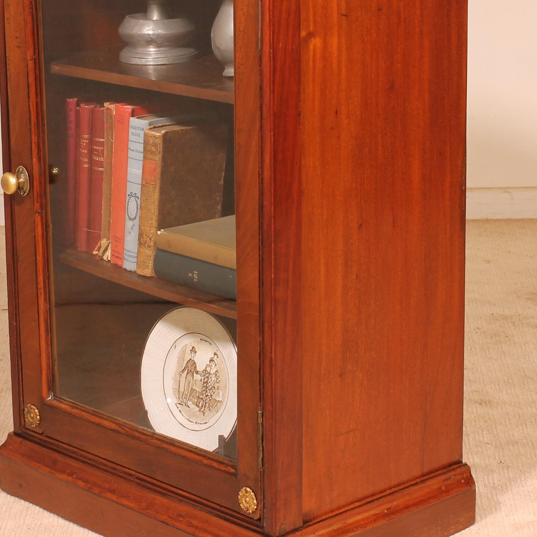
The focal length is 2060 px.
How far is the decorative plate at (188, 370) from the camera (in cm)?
248.6
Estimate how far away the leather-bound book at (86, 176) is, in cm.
253.8
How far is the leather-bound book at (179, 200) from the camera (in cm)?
243.6
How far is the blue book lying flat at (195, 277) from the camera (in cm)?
242.9
